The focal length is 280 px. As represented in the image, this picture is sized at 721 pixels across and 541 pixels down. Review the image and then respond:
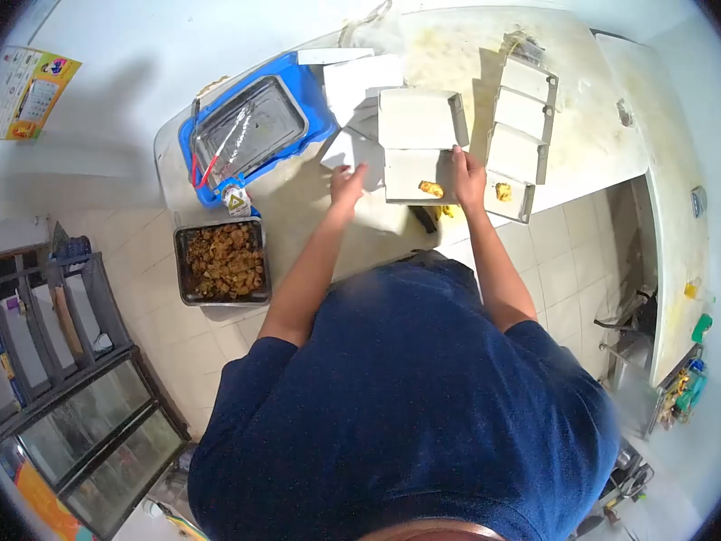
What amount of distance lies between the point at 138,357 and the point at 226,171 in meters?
1.922

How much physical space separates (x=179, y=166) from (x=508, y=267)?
0.942m

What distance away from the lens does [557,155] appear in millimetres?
621

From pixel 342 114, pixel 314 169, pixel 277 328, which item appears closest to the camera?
pixel 277 328

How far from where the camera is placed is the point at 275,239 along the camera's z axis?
75.4 centimetres

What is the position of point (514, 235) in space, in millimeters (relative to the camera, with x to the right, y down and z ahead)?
(872, -197, 1393)

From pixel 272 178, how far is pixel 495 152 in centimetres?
60.6

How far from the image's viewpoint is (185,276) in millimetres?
762

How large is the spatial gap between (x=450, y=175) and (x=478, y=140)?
0.231m

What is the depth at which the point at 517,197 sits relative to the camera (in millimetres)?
670

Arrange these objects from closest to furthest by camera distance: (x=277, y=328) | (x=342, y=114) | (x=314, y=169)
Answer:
(x=277, y=328), (x=342, y=114), (x=314, y=169)

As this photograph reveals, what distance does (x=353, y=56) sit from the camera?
1.787 feet

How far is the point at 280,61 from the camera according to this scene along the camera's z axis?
0.605m

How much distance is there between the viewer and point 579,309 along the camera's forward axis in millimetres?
1345

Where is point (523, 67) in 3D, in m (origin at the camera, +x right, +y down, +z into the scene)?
(0.460, -0.575, 0.523)

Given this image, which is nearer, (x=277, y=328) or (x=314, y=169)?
(x=277, y=328)

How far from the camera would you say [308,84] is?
623 mm

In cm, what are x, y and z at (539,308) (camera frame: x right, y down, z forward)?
(108.0, 22.9, 141.4)

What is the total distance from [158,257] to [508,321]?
1838mm

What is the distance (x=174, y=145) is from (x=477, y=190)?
2.940 feet

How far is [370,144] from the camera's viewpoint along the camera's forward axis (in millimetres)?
640

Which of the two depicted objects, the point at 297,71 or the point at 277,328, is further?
the point at 297,71
